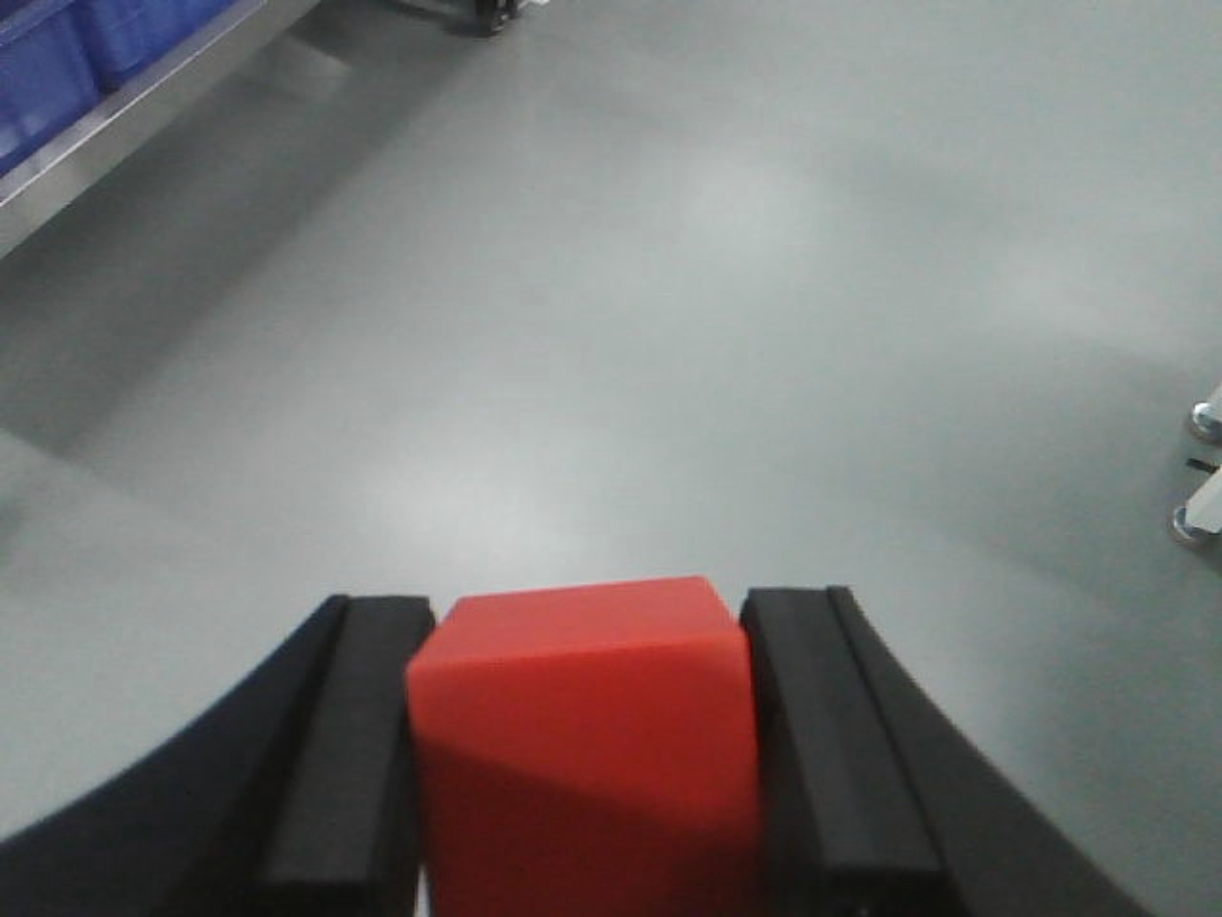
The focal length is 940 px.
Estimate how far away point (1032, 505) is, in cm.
130.6
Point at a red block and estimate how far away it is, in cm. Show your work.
Location: (583, 717)
Edge pixels: (420, 771), (755, 743)
Apparent span = √((755 - 420)² + (771 - 743)²) = 336 px
Real span ≈ 3.6 cm
Distance = focal length · real span / apparent span = 940 · 3.6 / 336 = 10.1 cm
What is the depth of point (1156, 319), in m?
1.511
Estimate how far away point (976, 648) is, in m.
1.182
